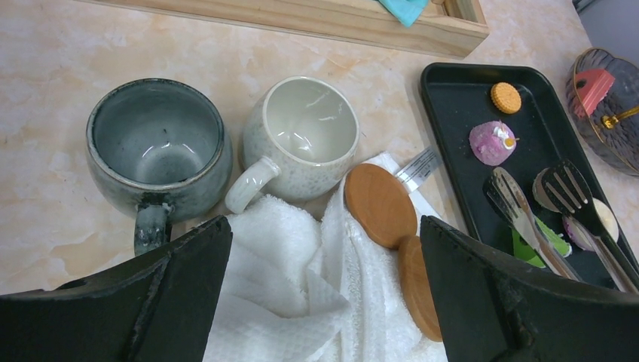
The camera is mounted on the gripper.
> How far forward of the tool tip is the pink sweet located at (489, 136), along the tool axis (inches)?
Around 8.5 inches.
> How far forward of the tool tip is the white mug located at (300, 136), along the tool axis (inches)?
Around 6.3 inches.
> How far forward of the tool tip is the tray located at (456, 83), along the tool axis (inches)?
Around 12.2 inches.
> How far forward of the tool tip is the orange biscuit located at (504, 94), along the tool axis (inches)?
Around 12.1 inches.
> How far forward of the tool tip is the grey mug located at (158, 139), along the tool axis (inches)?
Around 4.9 inches.
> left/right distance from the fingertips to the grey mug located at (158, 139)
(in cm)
14.2 centimeters left.
